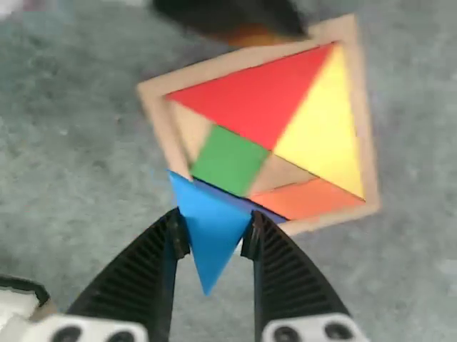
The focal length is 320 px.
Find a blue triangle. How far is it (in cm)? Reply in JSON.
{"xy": [211, 236], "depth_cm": 12.2}
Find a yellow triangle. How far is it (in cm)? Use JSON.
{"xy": [325, 136], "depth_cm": 20.2}
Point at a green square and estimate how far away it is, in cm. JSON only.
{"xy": [228, 160], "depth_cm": 20.4}
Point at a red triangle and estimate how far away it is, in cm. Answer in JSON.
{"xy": [257, 100], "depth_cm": 19.2}
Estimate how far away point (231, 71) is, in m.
0.185
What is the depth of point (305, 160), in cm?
20.7
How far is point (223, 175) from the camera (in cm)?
20.8
